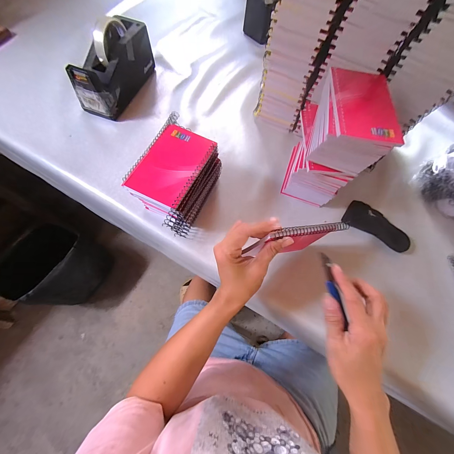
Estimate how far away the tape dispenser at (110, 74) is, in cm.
44.9
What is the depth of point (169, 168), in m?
0.315
